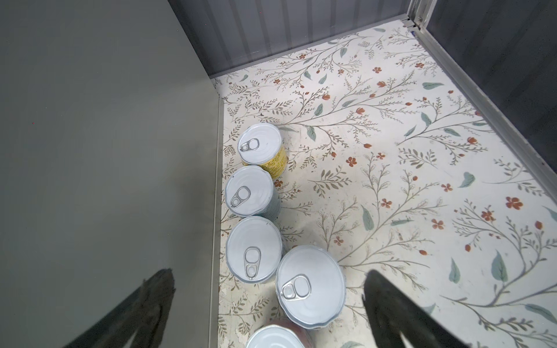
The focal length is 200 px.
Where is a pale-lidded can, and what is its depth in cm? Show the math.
Position in the image: (262, 151)
Edge pixels: (256, 164), (276, 127)
Size in the image = √((276 - 256)² + (164 - 127)²) = 42 px
Physical size ≈ 6.9 cm
Depth = focal length × physical size / size in the image = 200 × 6.9 / 42 = 32.9 cm
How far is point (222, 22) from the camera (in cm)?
46.8
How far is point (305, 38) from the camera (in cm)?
51.6
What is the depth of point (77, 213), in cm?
13.2
